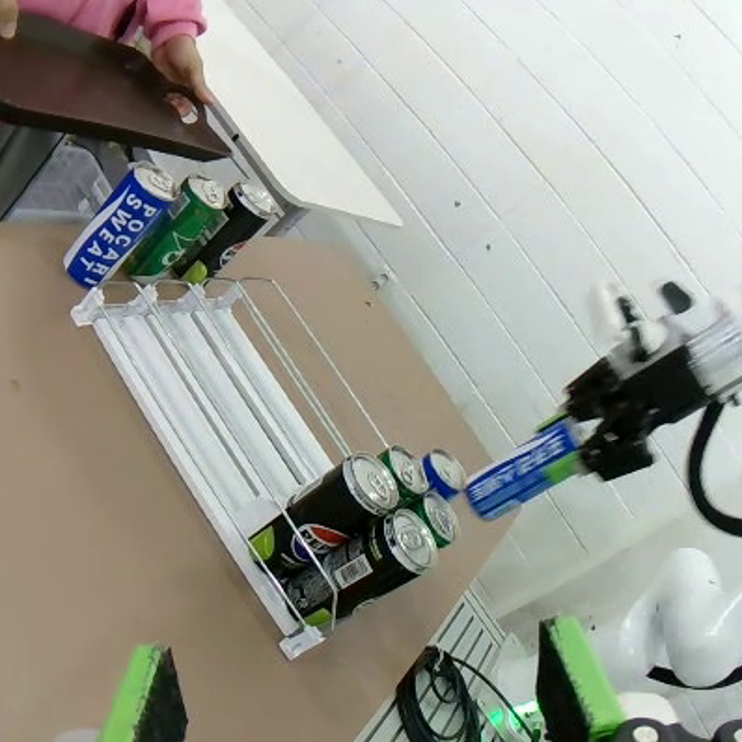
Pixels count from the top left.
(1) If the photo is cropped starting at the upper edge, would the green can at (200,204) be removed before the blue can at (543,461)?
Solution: Yes.
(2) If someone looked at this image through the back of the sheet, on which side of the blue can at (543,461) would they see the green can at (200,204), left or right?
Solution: Right.
